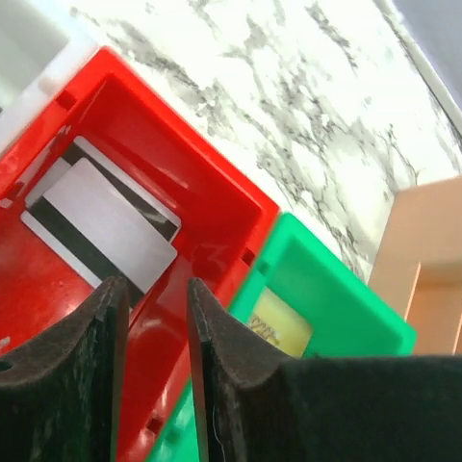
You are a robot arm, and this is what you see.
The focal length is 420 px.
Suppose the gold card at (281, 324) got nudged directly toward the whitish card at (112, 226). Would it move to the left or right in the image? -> left
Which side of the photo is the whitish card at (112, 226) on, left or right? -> left
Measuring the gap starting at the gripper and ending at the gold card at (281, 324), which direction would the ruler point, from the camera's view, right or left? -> right
